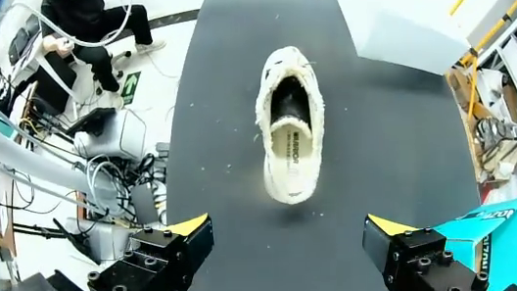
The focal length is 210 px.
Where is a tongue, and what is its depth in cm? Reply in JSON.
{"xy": [285, 121], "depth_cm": 26.5}
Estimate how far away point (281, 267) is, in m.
0.273
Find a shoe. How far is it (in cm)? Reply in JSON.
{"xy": [290, 101], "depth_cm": 29.1}
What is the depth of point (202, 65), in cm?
37.3
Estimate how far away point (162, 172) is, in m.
0.889
